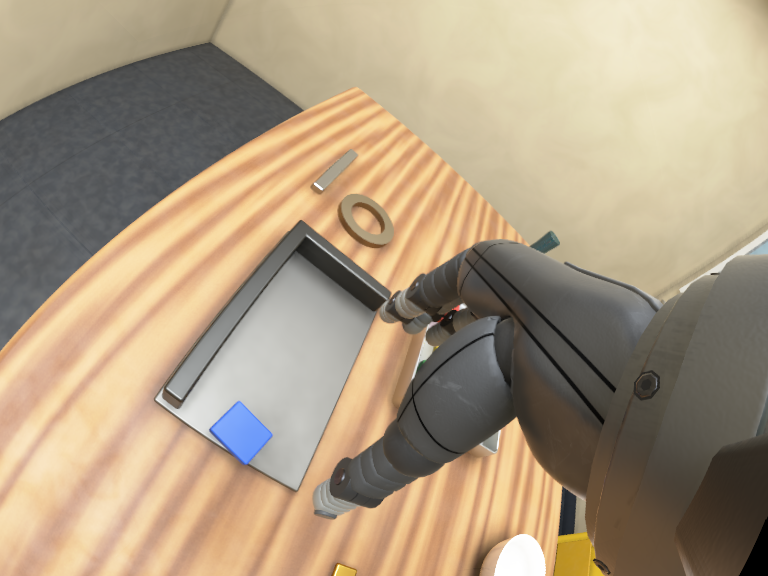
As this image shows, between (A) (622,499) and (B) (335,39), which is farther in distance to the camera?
(B) (335,39)

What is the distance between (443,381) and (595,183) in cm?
223.5

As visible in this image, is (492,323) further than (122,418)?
No

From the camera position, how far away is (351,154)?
549mm

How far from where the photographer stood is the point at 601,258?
212.0 centimetres

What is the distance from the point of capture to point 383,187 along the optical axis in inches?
22.75

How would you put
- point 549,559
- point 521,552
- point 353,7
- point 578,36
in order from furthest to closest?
1. point 353,7
2. point 578,36
3. point 549,559
4. point 521,552

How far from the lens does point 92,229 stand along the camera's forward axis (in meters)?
0.959

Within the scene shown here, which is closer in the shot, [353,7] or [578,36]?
[578,36]

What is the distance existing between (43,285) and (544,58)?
2.333 m

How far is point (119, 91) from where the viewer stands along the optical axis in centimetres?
125.4

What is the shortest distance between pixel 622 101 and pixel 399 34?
1260 mm

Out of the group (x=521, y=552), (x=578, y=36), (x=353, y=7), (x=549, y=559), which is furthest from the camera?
(x=353, y=7)

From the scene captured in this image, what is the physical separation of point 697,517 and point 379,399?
36.7 cm

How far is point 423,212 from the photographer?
2.018 ft

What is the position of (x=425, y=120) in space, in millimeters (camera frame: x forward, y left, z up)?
(1926, -238, 960)

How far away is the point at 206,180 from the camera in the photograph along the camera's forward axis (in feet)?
1.204

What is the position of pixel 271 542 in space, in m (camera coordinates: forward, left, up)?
(0.231, 0.090, -0.203)

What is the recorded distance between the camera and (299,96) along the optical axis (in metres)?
2.020

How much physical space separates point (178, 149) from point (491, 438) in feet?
5.269

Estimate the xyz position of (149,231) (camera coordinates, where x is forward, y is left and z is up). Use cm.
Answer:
(29.6, 22.5, 5.4)

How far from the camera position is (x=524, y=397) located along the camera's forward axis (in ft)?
0.209

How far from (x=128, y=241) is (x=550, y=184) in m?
2.137
